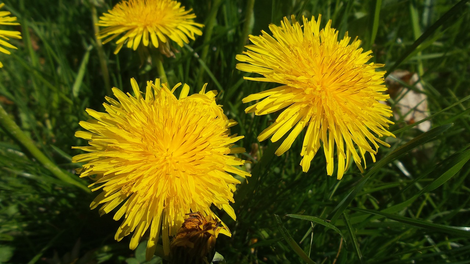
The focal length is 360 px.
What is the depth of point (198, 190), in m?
0.086
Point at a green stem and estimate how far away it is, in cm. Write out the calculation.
Location: (101, 51)
Edge pixels: (90, 2), (109, 95)
Size in pixels = sqrt((109 - 90)^2 + (95 - 2)^2) = 95 px
True size: about 3.6 cm
Distance from the camera = focal length * true size / size in pixels = 360 * 3.6 / 95 = 13.6 cm
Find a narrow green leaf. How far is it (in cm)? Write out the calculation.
Location: (384, 161)
Edge pixels: (330, 213), (451, 124)
Size in pixels = sqrt((451 - 330)^2 + (213 - 124)^2) = 150 px
True size: about 3.5 cm
Distance from the camera = focal length * true size / size in pixels = 360 * 3.5 / 150 = 8.4 cm
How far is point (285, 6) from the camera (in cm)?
12.9
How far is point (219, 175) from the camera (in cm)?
8.6
